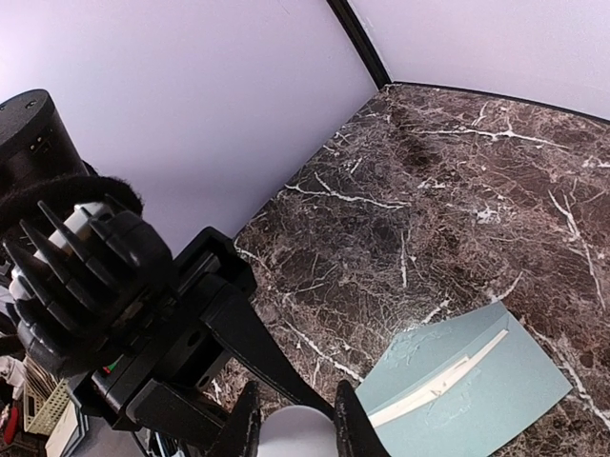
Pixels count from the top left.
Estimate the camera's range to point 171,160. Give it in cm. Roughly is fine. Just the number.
58
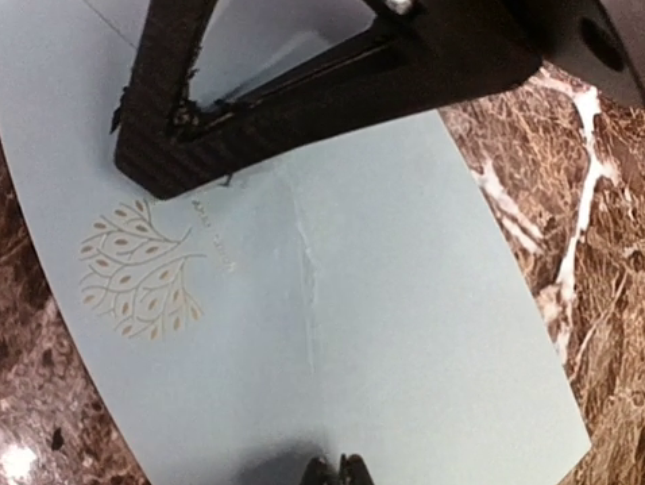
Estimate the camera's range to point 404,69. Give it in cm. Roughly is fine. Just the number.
7
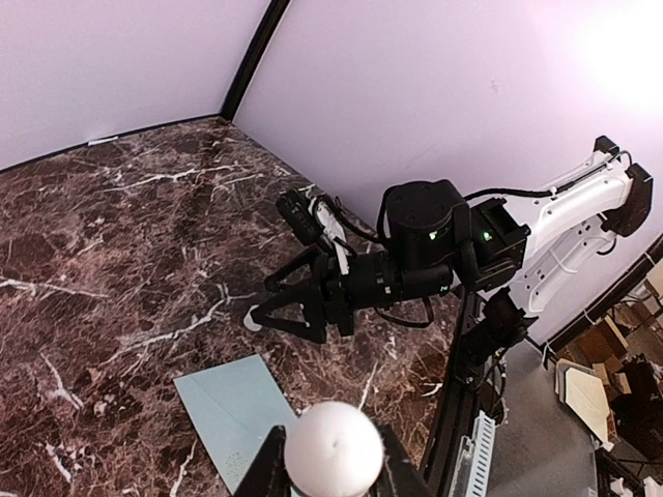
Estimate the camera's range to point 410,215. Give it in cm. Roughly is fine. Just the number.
29
